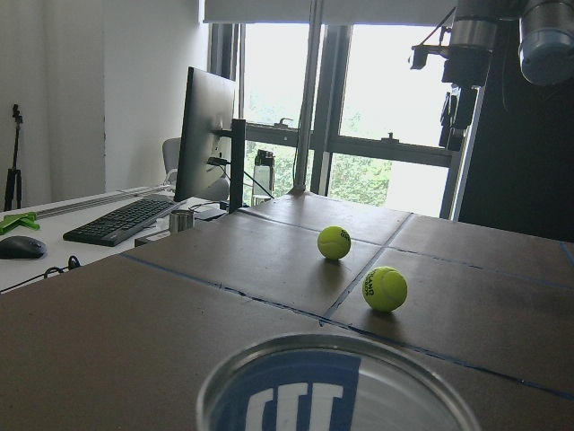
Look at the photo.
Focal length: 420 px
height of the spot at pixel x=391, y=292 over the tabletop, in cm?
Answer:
4.0 cm
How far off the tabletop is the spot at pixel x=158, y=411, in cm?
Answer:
0.0 cm
